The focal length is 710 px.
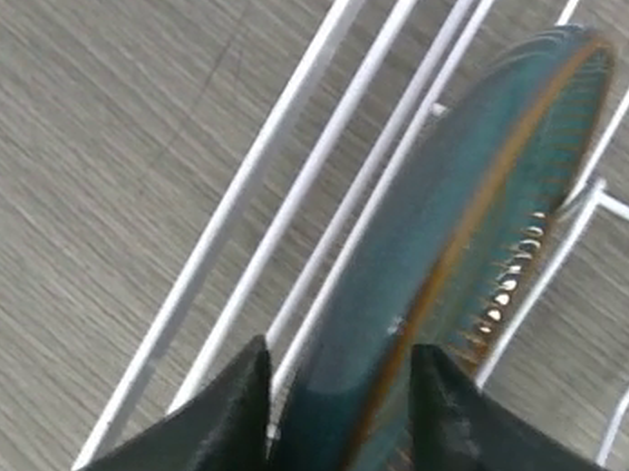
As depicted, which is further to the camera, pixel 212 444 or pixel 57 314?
pixel 57 314

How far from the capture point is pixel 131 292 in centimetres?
23.9

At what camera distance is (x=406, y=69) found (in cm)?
23.8

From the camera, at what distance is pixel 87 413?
0.778 feet

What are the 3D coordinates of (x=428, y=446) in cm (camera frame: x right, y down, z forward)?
(1.9, 3.5, 11.5)

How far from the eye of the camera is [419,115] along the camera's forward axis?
236 mm

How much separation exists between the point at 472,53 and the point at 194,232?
109 mm

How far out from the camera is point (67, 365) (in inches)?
9.41

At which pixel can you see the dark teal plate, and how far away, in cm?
(479, 198), 10.2 cm

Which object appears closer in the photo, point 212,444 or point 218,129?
point 212,444

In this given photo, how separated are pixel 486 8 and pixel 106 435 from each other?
18.9 centimetres

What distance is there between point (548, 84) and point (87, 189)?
0.17 m

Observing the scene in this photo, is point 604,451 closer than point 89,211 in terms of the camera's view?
Yes

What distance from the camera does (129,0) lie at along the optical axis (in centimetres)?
24.8

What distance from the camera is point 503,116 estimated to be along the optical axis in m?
0.11

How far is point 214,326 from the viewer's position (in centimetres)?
23.6

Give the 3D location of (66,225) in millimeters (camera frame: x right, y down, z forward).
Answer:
(-82, -3, 243)

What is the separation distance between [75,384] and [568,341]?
16.3cm
